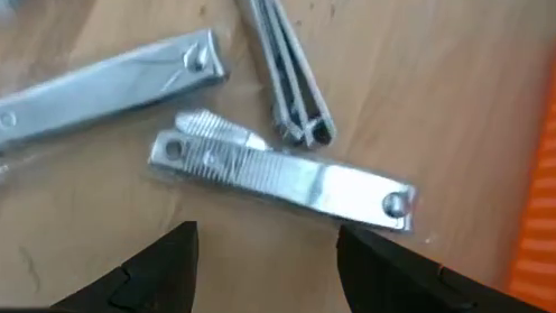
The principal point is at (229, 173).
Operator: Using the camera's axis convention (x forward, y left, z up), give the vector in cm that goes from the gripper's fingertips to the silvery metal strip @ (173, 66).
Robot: -0.3, 2.7, 5.0
